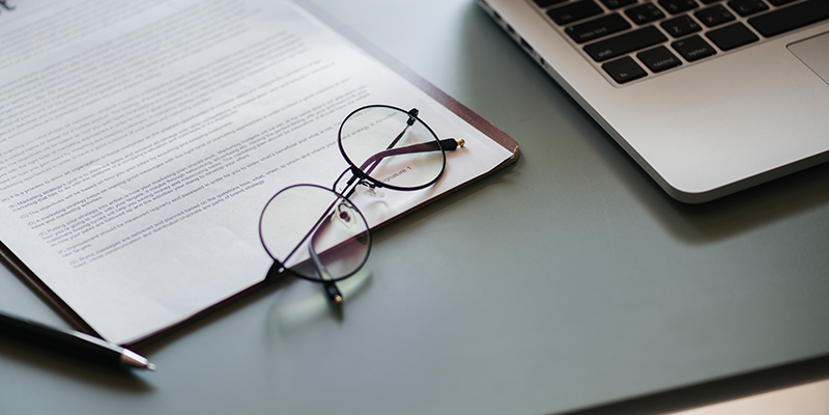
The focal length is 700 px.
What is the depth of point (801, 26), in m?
0.469
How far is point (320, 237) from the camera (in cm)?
38.1
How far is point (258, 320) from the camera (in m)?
0.359
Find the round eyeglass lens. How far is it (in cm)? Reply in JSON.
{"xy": [315, 232], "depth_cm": 38.2}
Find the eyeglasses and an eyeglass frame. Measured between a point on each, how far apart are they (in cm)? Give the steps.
Eyeglasses: at (332, 213), depth ≈ 38.8 cm
Eyeglass frame: at (352, 189), depth ≈ 40.7 cm
Offset across the image ≈ 1.7 cm
Depth offset = 40.7 − 38.8 = 1.9 cm
Total distance = √(offset across the image² + depth offset²) = √(1.7² + 1.9²) = 2.5 cm
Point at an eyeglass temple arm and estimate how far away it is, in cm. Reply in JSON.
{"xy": [408, 150], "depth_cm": 42.4}
